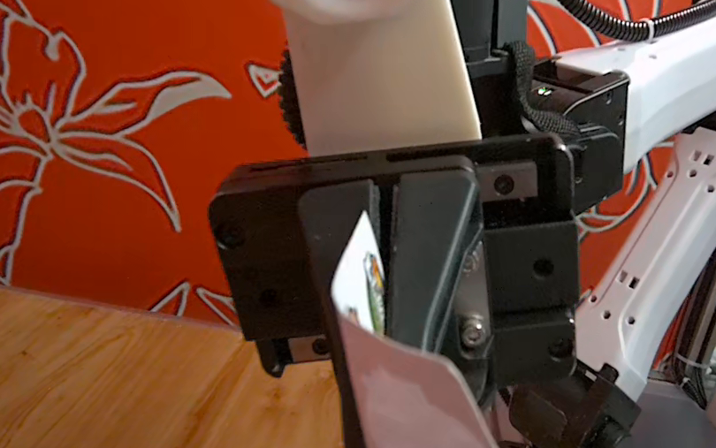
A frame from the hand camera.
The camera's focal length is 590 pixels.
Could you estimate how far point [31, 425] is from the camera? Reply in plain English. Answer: Roughly 52.3 centimeters from the viewpoint.
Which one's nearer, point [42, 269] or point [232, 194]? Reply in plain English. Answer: That would be point [232, 194].
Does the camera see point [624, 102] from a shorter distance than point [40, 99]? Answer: yes
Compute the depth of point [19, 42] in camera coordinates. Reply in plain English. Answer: It's 73.2 centimeters away.
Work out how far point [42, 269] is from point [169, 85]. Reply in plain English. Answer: They're about 27.1 centimeters apart.
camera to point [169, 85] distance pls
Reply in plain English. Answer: About 72.9 centimeters.
